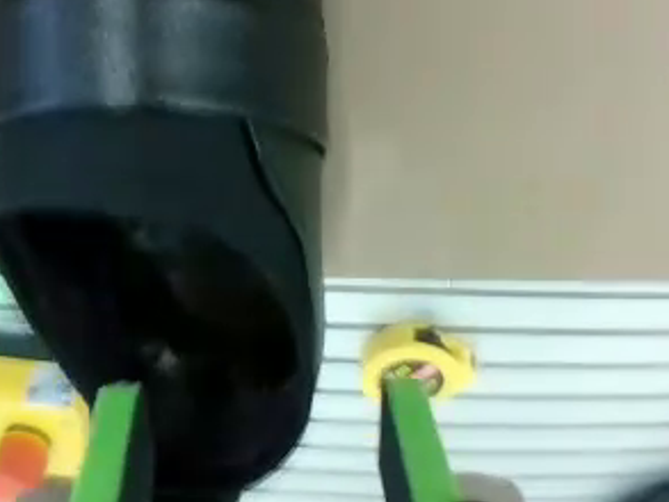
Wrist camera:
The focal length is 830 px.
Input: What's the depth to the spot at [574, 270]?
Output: Maybe 27.0 cm.
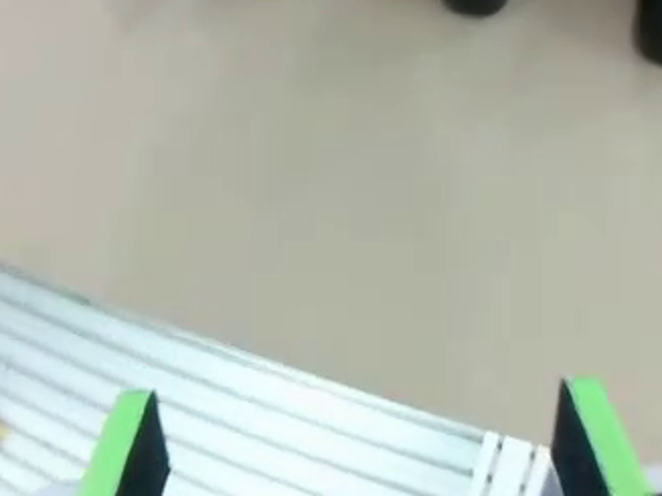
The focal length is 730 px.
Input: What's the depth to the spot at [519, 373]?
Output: Maybe 49.1 cm.
